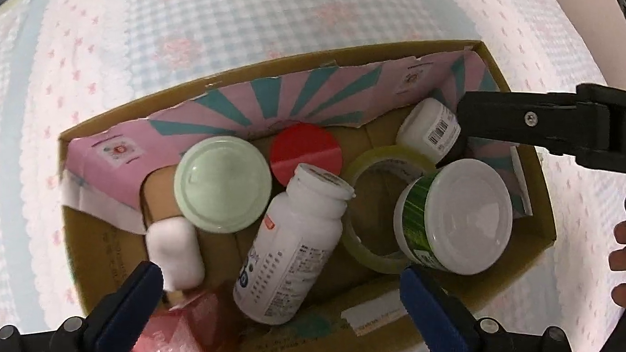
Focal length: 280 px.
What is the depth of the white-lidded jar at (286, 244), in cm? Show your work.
Real span ≈ 4.6 cm
Edge pixels: (258, 231), (326, 262)
Span in the image = sqrt((326 - 258)^2 + (262 - 231)^2) = 75 px
Depth = focal length * real span / span in the image = 280 * 4.6 / 75 = 17.2 cm
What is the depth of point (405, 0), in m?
0.29
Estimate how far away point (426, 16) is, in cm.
28.1
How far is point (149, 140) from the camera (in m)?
0.17
